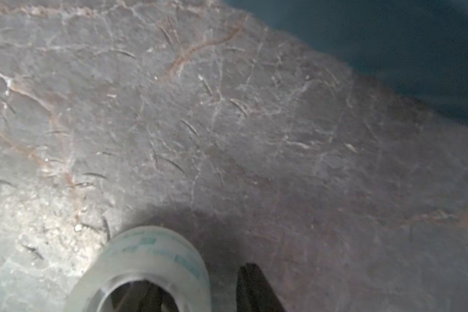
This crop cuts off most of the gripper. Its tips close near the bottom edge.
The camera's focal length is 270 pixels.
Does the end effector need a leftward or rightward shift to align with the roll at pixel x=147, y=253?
left
